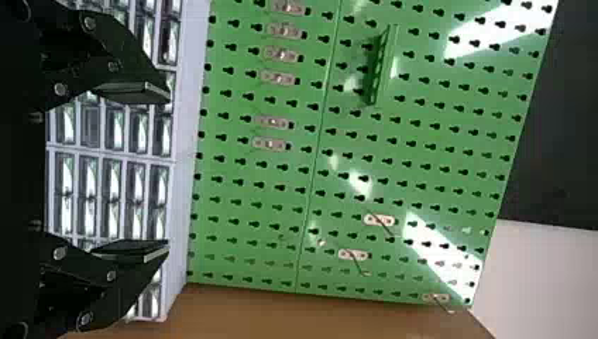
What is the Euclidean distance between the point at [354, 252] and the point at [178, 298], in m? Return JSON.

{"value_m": 0.49}

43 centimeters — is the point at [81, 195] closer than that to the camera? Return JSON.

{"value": false}

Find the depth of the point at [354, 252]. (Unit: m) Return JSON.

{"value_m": 0.86}

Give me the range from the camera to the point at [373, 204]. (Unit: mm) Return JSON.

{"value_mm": 834}

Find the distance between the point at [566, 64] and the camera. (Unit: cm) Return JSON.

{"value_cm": 89}

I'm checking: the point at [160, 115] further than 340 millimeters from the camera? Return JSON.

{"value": true}

